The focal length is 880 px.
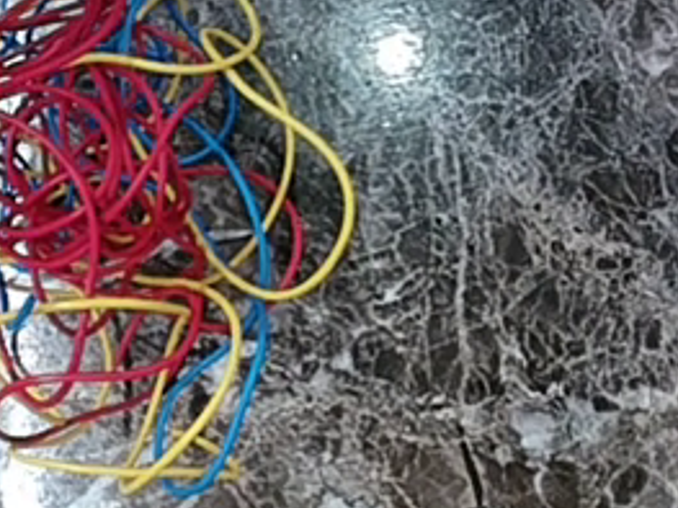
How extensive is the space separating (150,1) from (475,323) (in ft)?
0.430

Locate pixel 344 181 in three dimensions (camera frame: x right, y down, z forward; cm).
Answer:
(0.1, -1.8, 22.2)

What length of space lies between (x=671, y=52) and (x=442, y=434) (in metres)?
0.126

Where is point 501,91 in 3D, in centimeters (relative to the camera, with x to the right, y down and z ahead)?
(4.6, -4.5, 24.1)

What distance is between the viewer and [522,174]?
23.5 cm

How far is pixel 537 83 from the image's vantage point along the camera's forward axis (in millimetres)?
241

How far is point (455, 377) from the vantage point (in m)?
0.222

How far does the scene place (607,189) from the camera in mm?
232

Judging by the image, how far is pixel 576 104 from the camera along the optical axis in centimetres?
23.9

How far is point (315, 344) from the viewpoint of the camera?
0.225 m

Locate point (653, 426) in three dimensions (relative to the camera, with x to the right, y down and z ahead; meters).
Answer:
(0.080, 0.046, 0.216)

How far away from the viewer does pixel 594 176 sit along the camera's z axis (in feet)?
0.766

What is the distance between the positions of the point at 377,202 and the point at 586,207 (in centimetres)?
5.6

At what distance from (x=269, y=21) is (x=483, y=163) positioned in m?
0.074

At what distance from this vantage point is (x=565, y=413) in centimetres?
21.8

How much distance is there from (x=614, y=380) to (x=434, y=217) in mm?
64

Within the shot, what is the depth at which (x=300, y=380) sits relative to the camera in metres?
0.224

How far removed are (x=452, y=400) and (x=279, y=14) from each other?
0.120m
